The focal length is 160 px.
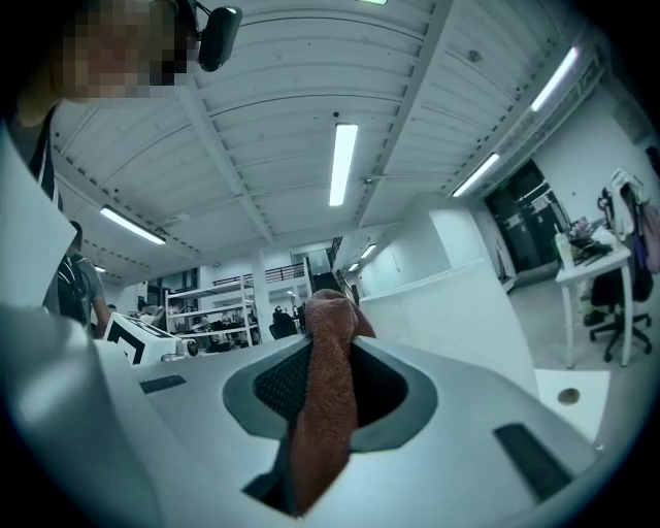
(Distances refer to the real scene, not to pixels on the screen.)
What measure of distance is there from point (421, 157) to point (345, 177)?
1.486 meters

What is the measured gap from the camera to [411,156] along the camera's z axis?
2.019m

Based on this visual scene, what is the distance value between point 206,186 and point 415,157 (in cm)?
312.6

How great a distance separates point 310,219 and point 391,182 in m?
1.724

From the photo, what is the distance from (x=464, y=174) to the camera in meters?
2.313

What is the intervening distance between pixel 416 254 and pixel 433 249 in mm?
572

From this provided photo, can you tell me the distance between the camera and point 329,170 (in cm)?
207.2

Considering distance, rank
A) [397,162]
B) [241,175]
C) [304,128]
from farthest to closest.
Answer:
[397,162], [241,175], [304,128]

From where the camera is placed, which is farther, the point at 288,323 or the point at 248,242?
the point at 248,242

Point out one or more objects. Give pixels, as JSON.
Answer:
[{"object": "shade", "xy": [453, 309]}, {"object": "cloth", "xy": [328, 396]}]

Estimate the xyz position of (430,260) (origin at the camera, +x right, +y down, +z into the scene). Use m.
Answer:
(2.134, 0.006, 3.021)

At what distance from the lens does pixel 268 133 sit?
1.339 meters

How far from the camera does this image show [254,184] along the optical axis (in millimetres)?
1953

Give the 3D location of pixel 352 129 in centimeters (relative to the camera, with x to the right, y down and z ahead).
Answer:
(18.6, -116.0, 113.9)

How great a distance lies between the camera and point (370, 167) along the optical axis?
7.038ft

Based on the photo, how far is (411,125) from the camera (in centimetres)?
149.4

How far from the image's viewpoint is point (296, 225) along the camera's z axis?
3.289 metres

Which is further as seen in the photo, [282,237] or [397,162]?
[282,237]
